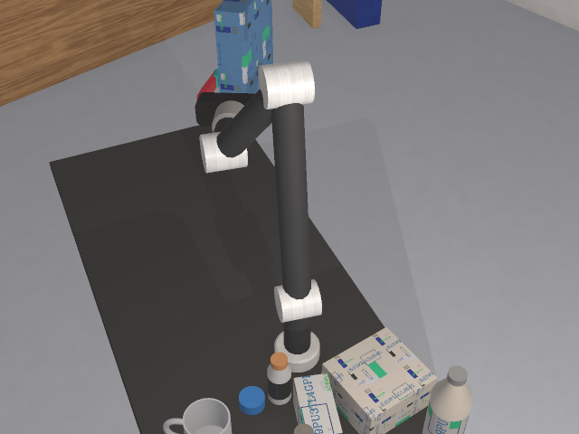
- straight-line distance the cylinder @ (251, 400) to the box @ (379, 383): 23 cm.
- the cylinder @ (251, 400) depth: 134 cm.
- the spot at pixel (318, 410) camera range: 127 cm.
- distance camera to the box @ (379, 383): 130 cm.
